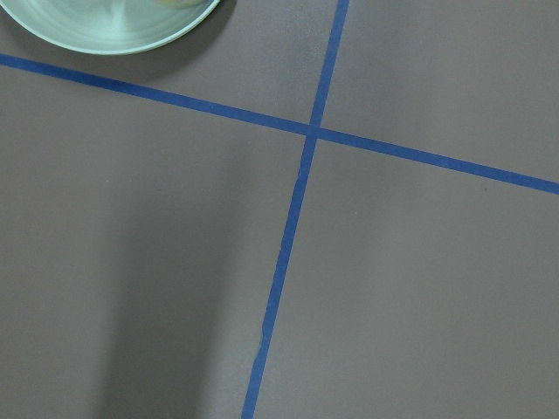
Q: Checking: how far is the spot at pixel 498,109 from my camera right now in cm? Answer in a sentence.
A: The range from the camera to the spot at pixel 498,109 is 36.9 centimetres.
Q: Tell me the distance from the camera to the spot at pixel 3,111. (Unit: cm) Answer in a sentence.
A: The spot at pixel 3,111 is at a depth of 35.7 centimetres.
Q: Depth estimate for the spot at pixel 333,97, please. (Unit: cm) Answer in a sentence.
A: The distance from the camera to the spot at pixel 333,97 comes out to 36.6 centimetres.
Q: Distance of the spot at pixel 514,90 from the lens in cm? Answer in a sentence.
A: The camera sees the spot at pixel 514,90 at a depth of 37.0 centimetres.
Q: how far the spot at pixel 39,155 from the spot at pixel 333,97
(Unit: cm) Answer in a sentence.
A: The distance of the spot at pixel 39,155 from the spot at pixel 333,97 is about 26.6 centimetres.
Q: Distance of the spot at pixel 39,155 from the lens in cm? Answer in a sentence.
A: The spot at pixel 39,155 lies at roughly 35.6 centimetres from the camera.
